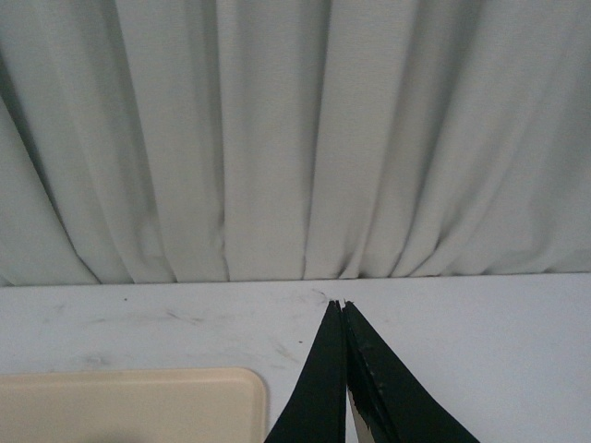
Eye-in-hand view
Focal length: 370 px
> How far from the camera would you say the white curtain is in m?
Roughly 0.372 m from the viewpoint.
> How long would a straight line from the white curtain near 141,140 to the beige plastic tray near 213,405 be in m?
Approximately 0.273 m.
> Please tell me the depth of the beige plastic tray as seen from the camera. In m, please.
About 0.356 m.
